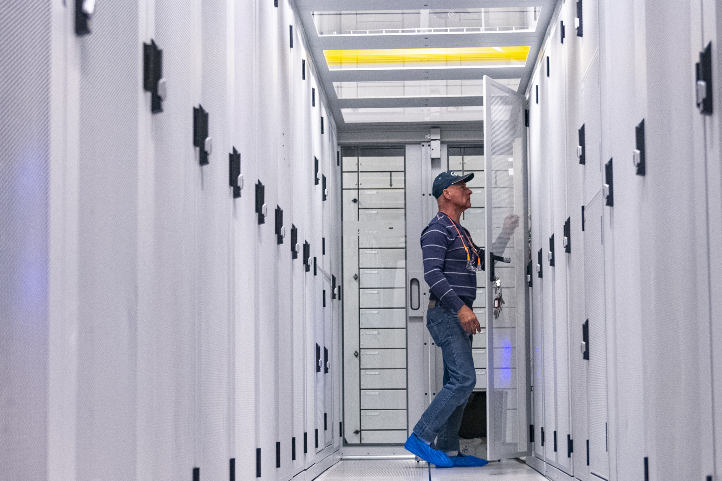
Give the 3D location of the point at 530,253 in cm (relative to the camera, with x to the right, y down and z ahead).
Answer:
(110, 9, 724)

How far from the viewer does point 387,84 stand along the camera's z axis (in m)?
7.90

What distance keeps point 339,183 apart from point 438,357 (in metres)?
1.52

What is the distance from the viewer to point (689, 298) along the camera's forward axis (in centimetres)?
279

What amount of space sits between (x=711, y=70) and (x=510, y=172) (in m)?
4.56

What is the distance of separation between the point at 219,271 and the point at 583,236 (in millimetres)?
1993

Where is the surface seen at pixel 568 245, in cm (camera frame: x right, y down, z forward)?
(101, 2, 545)

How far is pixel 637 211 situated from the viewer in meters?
3.49

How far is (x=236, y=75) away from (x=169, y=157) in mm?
1186

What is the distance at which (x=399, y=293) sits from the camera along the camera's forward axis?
26.8 ft

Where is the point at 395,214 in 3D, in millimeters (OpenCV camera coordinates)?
(258, -195, 8306)

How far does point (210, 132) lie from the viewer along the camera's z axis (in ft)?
11.0

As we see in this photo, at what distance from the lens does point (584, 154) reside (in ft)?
15.9

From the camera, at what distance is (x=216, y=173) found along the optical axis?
11.2ft

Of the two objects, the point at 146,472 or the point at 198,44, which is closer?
the point at 146,472

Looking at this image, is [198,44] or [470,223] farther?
[470,223]

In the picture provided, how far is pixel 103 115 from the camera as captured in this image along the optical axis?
2.15m

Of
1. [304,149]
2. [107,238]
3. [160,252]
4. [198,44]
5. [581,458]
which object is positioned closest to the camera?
[107,238]

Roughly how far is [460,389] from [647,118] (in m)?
3.12

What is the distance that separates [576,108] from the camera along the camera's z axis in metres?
5.12

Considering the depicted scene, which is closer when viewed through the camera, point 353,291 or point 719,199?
point 719,199

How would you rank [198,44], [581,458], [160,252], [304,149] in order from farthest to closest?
[304,149]
[581,458]
[198,44]
[160,252]

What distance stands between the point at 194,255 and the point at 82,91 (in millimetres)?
1107
